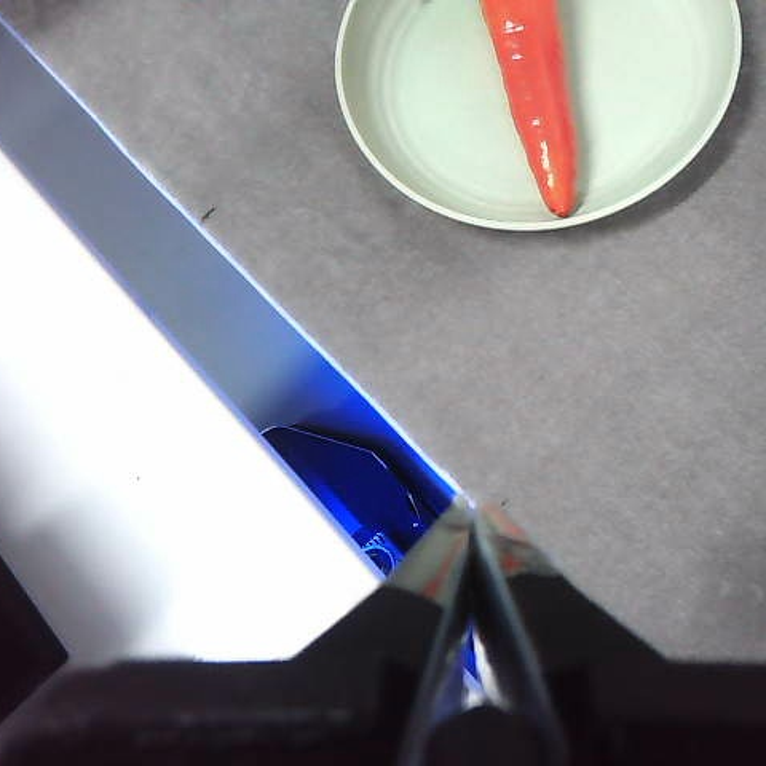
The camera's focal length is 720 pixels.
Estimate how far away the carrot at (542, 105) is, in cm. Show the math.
Real size ≈ 2.8 cm
Opposite edges: (511, 110), (569, 101)
Size in the image = sqrt((569 - 511)^2 + (110 - 101)^2) = 59 px
Distance from the camera = focal length * real size / size in the image = 720 * 2.8 / 59 = 34.2 cm
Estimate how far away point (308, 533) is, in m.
0.330
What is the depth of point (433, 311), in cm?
35.4
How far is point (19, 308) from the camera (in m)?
0.377
